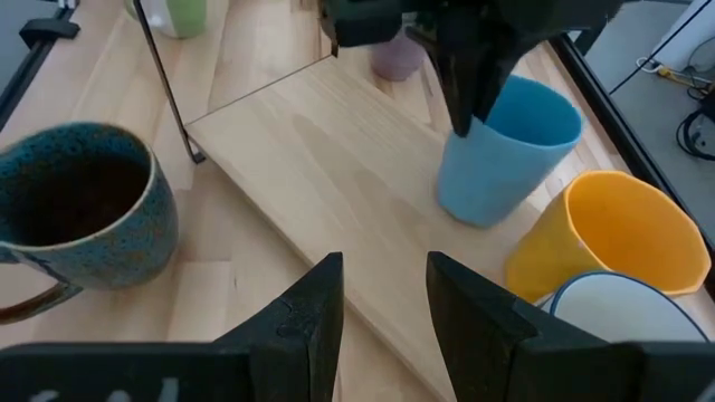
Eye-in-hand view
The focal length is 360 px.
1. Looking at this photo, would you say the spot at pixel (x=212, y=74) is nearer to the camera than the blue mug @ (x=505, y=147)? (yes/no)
no
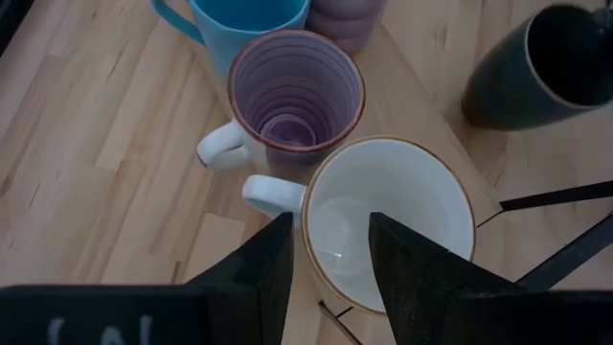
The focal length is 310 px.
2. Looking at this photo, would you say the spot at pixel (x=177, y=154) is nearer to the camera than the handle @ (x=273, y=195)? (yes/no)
no
